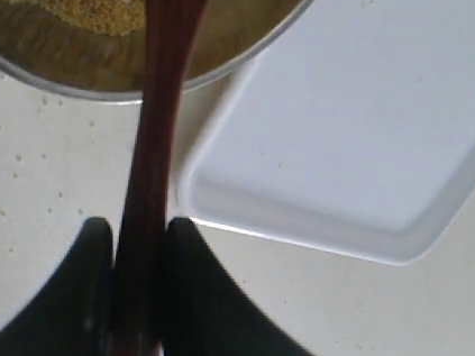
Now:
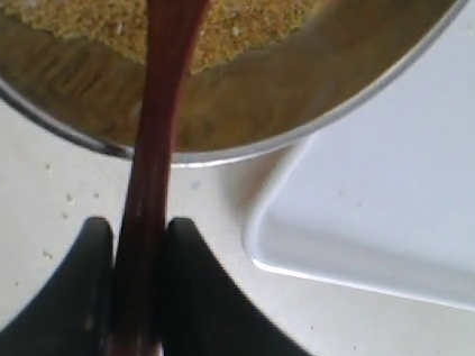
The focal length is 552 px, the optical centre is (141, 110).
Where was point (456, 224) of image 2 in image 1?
[365, 183]
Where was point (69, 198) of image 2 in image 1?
[18, 158]
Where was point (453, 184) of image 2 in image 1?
[360, 147]
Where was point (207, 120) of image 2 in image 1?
[134, 71]
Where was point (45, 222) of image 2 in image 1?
out of view
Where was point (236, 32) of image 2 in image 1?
hidden
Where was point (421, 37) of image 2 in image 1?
[304, 1]
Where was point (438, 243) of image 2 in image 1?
[351, 201]
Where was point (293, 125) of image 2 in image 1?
[204, 73]
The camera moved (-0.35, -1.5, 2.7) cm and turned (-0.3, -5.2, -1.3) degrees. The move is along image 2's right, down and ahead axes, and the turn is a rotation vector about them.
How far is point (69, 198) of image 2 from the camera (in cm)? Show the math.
Same point in image 1: (18, 158)
Lens distortion: small
With the camera's turn undone = (18, 158) rotated by (0.3, 5.2, 1.3) degrees = (69, 152)
Disparity in y = 152 - 198 = -46 px
Pixels from centre = 152 - 110 = 42 px
Depth = (focal length × move down - pixels from centre × move ahead) / disparity = (552 × (-1.5) - 42 × 2.7) / (-46) = (-828 - 113.4) / (-46) = -941.4 / (-46) = 20.5 cm
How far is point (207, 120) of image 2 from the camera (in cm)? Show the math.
Same point in image 1: (134, 71)
Lens distortion: small
With the camera's turn undone = (134, 71) rotated by (0.3, 5.2, 1.3) degrees = (185, 68)
Disparity in y = 68 - 120 = -52 px
Pixels from centre = 68 - 110 = -42 px
Depth = (focal length × move down - pixels from centre × move ahead) / disparity = (552 × (-1.5) - (-42) × 2.7) / (-52) = (-828 - (-113.4)) / (-52) = -714.6 / (-52) = 13.7 cm
